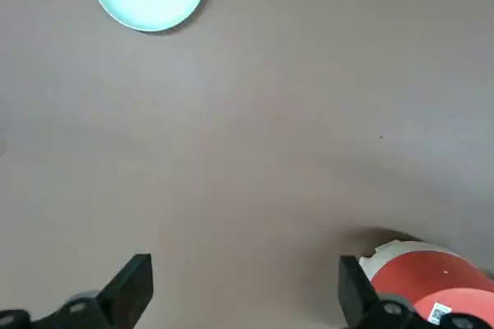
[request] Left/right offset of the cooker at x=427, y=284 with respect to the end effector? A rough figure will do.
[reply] Right 21 cm.
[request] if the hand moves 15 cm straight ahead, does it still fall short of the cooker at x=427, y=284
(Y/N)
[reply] Y.
